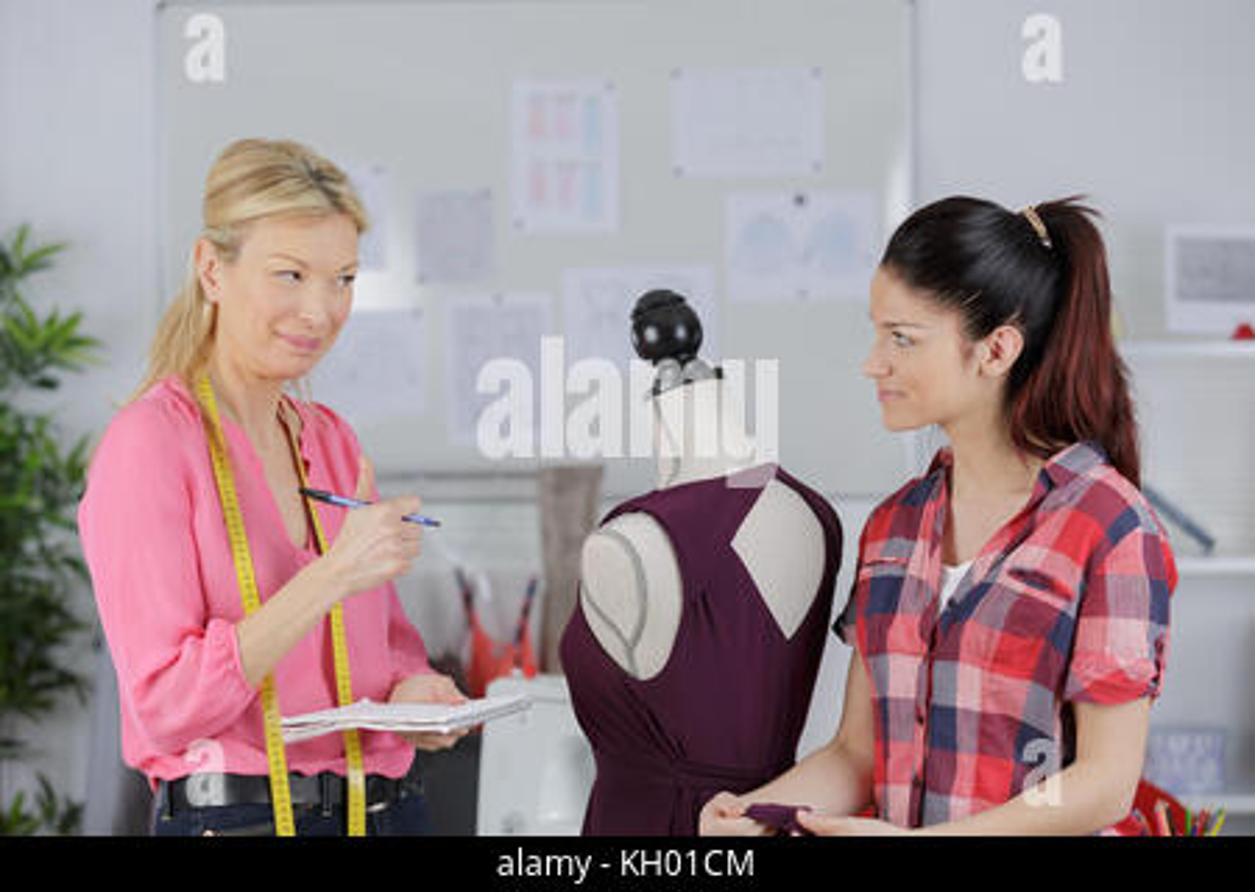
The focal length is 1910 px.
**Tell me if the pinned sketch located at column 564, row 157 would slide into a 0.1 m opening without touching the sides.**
no

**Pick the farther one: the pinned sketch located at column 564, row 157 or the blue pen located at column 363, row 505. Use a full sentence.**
For the pinned sketch located at column 564, row 157 versus the blue pen located at column 363, row 505, the deeper object is the pinned sketch.

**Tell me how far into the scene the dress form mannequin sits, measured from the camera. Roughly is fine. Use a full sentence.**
The estimated depth of the dress form mannequin from the camera is 1.9 m.

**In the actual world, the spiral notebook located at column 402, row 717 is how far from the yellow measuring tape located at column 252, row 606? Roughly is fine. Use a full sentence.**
The direct distance between the spiral notebook located at column 402, row 717 and the yellow measuring tape located at column 252, row 606 works out to 0.2 m.

